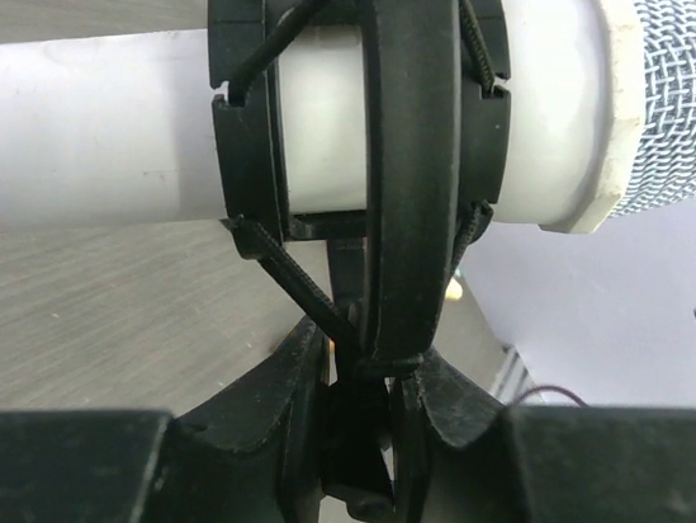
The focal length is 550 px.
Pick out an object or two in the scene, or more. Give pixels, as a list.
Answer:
- black shock mount [405,141]

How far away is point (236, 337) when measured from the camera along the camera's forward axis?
1.401ft

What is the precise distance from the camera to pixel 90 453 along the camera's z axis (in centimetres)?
3.3

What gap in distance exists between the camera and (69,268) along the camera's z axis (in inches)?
13.56

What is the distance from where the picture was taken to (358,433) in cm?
11.0

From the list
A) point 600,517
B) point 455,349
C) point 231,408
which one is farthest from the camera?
point 455,349

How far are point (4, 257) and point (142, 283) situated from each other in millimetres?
87

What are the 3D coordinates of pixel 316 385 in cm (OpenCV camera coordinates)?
(-0.6, 2.5, 11.1)

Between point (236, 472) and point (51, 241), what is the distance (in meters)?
0.345

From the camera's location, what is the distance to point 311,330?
126 millimetres

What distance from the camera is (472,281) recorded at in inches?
33.93

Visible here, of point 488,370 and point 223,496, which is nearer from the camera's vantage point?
point 223,496

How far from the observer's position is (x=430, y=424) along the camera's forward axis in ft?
0.235

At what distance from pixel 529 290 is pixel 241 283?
0.522 metres

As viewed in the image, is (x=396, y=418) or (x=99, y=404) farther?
(x=99, y=404)

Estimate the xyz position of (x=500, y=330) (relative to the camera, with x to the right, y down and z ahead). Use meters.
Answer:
(0.243, 0.110, 0.867)

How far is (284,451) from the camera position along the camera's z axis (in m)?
0.072

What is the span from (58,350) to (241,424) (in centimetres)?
28.9
